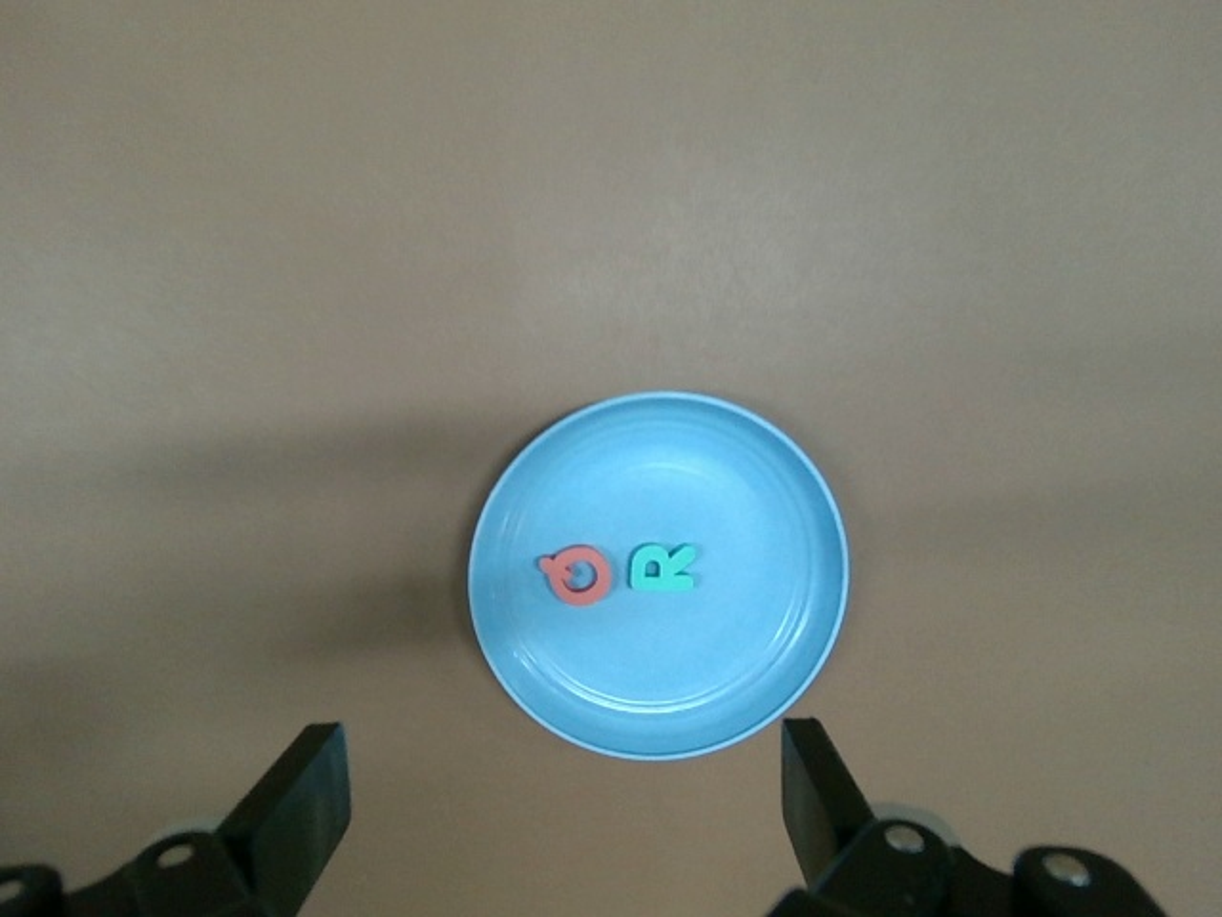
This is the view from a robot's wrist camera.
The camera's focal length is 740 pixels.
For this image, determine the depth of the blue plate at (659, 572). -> That's 39.3 cm.
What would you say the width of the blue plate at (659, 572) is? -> That'd be about 19.7 cm.
